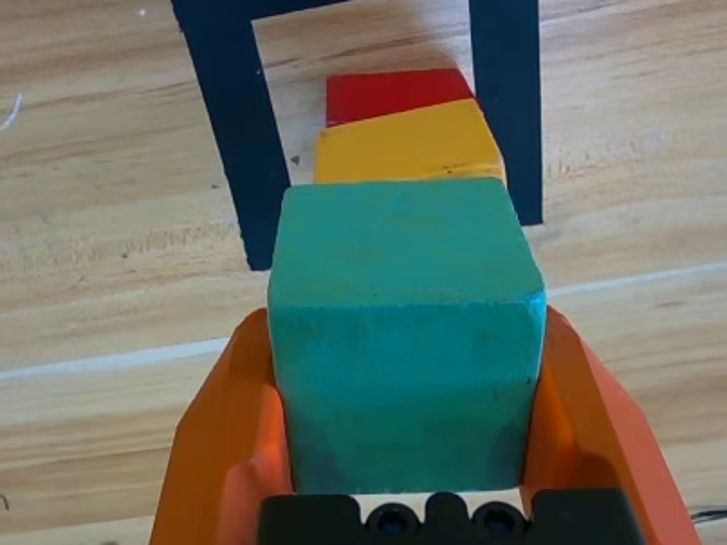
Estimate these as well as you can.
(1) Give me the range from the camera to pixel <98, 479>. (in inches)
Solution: 11.9
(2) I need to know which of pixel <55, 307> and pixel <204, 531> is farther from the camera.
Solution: pixel <55, 307>
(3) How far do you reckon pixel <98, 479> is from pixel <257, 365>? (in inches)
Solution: 8.8
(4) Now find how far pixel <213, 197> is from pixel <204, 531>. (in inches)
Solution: 6.3
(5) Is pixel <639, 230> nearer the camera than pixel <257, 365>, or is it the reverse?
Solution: pixel <257, 365>
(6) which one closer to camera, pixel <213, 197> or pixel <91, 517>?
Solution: pixel <213, 197>
